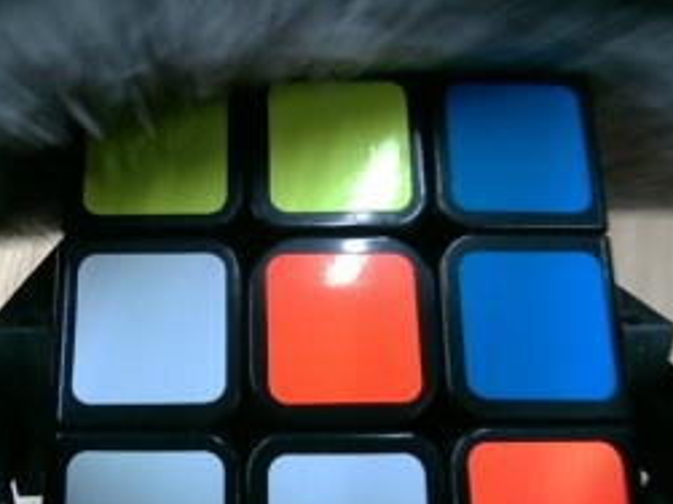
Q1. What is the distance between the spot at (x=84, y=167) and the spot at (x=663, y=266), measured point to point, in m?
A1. 0.156 meters

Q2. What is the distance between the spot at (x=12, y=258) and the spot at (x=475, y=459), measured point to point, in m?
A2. 0.159 meters

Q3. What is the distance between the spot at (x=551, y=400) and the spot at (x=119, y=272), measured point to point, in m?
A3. 0.053 meters

